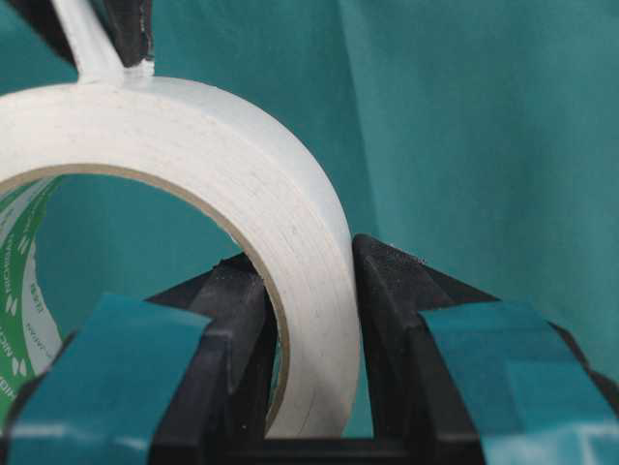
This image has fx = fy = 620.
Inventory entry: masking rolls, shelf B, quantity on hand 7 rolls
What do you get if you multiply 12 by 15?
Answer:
180
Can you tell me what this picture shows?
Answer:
A gripper with black and teal fingers is closed around the side of a white roll of tape, with teal fabric behind it.
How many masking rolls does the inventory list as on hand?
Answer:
7 rolls
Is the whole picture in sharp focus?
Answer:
No, some parts look soft or blurry, such as the dark shape at the top left.
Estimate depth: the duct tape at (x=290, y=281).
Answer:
0.121 m.
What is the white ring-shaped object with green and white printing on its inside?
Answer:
It is a roll of tape.
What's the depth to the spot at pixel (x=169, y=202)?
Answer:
0.315 m.
